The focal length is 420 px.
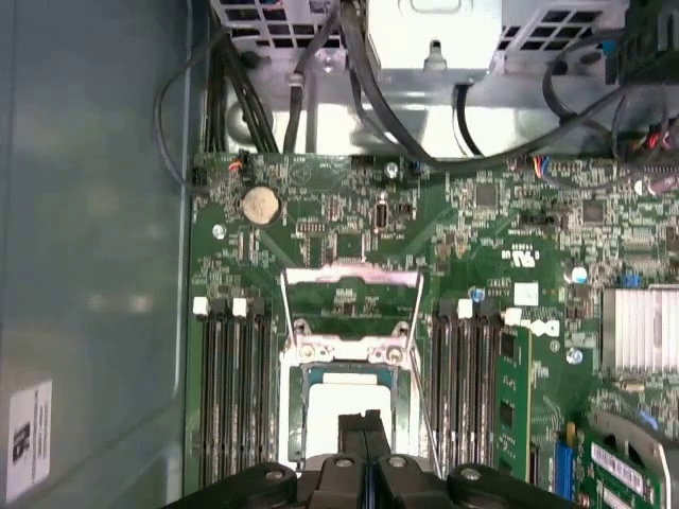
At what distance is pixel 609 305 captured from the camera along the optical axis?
221mm

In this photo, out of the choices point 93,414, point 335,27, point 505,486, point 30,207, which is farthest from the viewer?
point 335,27

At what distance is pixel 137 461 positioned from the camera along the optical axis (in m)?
0.19

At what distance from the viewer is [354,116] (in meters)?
0.25

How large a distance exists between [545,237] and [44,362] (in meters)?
0.23

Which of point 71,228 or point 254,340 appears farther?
point 254,340

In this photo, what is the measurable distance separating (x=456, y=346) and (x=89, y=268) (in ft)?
0.57

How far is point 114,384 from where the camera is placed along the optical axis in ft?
0.54

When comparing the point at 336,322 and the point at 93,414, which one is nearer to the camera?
the point at 93,414

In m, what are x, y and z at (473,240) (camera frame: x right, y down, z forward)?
(0.074, -0.010, 0.229)

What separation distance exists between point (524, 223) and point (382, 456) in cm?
16.2

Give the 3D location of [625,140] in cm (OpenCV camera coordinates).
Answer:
(15.7, -6.4, 22.7)

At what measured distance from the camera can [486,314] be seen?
0.21 m

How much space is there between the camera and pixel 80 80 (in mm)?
138

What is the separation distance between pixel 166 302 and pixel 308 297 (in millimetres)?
73

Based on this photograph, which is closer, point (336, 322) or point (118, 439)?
point (118, 439)

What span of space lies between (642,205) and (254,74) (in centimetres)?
23.3

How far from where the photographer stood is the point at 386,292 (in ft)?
0.75

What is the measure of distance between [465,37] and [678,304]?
180mm

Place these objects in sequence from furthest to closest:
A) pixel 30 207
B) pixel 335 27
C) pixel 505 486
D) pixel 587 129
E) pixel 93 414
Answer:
pixel 587 129 → pixel 335 27 → pixel 93 414 → pixel 30 207 → pixel 505 486

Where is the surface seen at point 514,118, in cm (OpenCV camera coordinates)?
(10.3, -8.2, 24.4)

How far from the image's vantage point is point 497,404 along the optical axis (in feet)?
0.71

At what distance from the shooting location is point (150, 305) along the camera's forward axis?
0.638 ft
